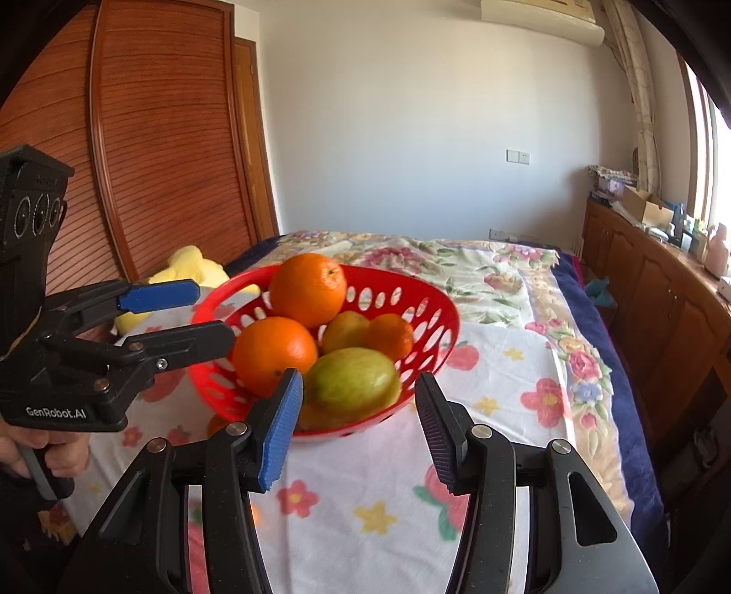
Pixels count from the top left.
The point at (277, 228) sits two hundred forty-one centimetres from the camera.
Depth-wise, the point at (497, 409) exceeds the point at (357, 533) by eight centimetres.
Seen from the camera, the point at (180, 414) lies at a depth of twenty-six centimetres.
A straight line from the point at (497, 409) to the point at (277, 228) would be two hundred forty-six centimetres long.
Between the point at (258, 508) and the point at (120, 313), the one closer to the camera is the point at (120, 313).
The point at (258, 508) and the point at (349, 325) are twenty centimetres apart.
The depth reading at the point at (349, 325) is twenty-nine centimetres.
